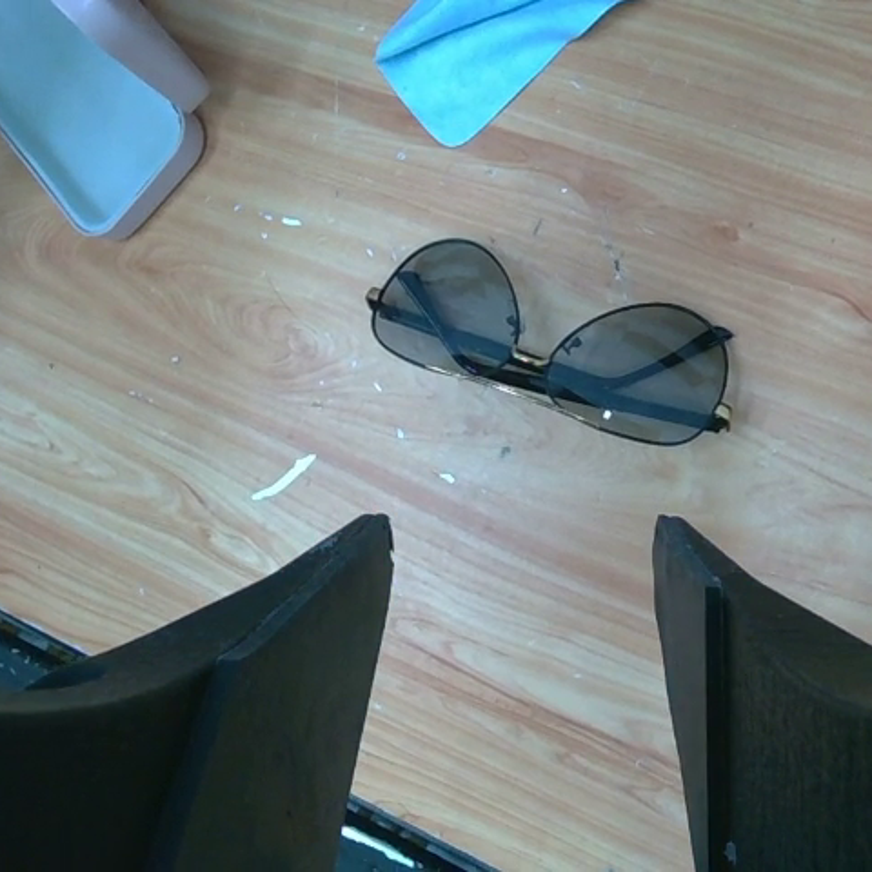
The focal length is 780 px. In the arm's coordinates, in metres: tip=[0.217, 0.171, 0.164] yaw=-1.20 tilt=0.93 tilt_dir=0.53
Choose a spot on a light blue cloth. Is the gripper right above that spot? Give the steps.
Light blue cloth: at (464, 49)
Going straight down, the gripper lands at: (618, 500)
Error right in the picture ≈ -0.059 m
Error up in the picture ≈ 0.175 m
Picture right, in the arm's axes = (cos(yaw), sin(yaw)) = (cos(-1.20), sin(-1.20)) = (0.362, -0.932)
Picture up, in the arm's axes = (-sin(yaw), cos(yaw)) = (0.932, 0.362)
Move = error right * picture right + error up * picture up = -0.059 * (0.362, -0.932) + 0.175 * (0.932, 0.362) = (0.142, 0.118) m
Target = tip + move = (0.217, 0.171) + (0.142, 0.118) = (0.359, 0.289) m
Distance to move = sqrt(0.142^2 + 0.118^2) = 0.185 m
Lined up (within 0.02 m)? 0.185 >= 0.02, so no
